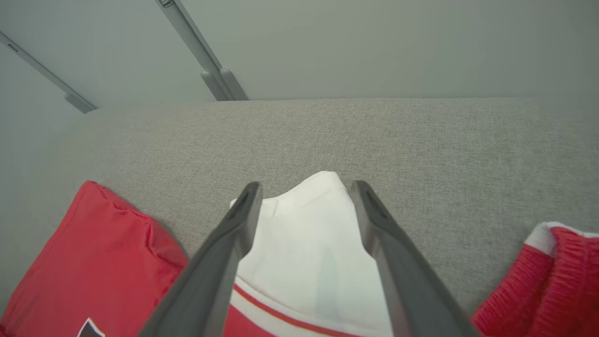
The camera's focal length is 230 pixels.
**I need the actual distance from the surface at 209,143 to the white sleeve at 303,247, not the on-screen one.
[A] 9.0 cm
[B] 18.2 cm**
B

**I need the actual distance from the surface at 367,318 to the surface at 118,137, not the on-screen one.
[A] 392.6 cm
[B] 89.5 cm
[C] 42.7 cm
[D] 187.4 cm**
C

**I need the actual distance from the surface at 113,269 to the surface at 51,99, not the on-screen one.
[A] 55.5 cm
[B] 264.3 cm
[C] 121.1 cm**
C

**I need the actual distance from the surface at 76,157 to the surface at 506,228, not the on-screen one.
[A] 56.0 cm
[B] 28.9 cm
[C] 108.6 cm
[D] 210.6 cm**
A

**What's the camera depth reading for the white sleeve at 303,247?
[A] 7.8 cm
[B] 3.5 cm
[C] 17.1 cm**
C

**Find the depth of the surface at 209,143.
[A] 28.3 cm
[B] 57.1 cm**
A

